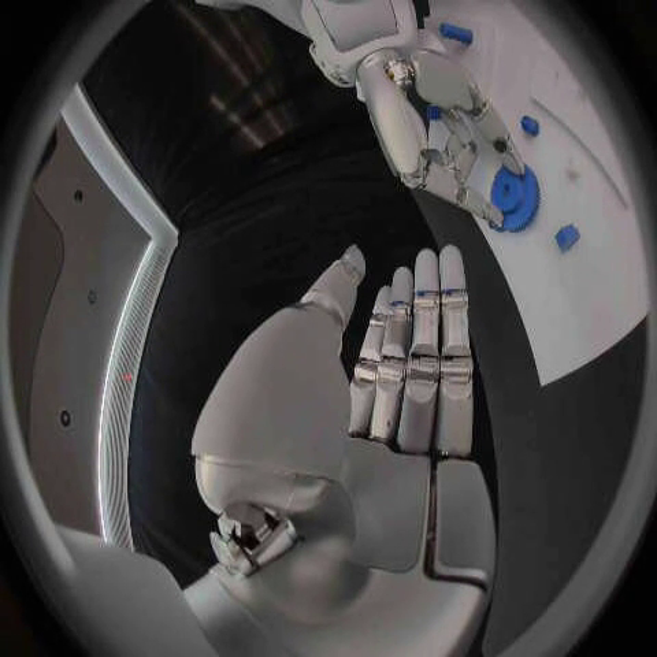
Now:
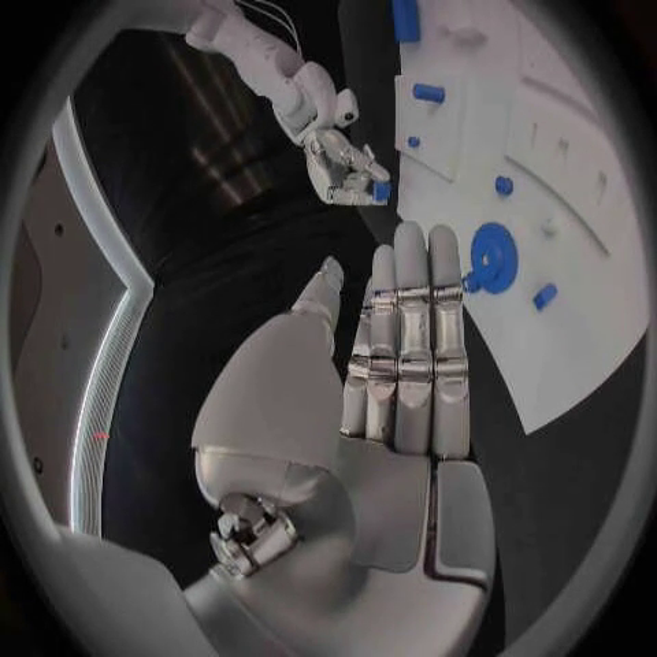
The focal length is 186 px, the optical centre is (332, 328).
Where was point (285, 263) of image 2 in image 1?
[310, 203]
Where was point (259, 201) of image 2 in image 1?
[282, 143]
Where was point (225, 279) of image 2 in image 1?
[248, 222]
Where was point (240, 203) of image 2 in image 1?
[261, 146]
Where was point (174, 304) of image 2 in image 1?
[198, 250]
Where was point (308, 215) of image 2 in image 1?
[333, 156]
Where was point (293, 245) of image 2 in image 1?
[318, 186]
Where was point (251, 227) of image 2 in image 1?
[274, 170]
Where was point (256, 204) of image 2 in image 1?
[279, 145]
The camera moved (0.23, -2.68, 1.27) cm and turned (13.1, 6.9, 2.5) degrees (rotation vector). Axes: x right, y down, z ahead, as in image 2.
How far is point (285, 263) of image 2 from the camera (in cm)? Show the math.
Same point in image 1: (310, 203)
Lens distortion: too large to triangulate
Depth by eye ≈ 101.0 cm
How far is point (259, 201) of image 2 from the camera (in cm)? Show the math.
Same point in image 1: (282, 143)
Lens distortion: too large to triangulate
Depth by eye ≈ 119.9 cm
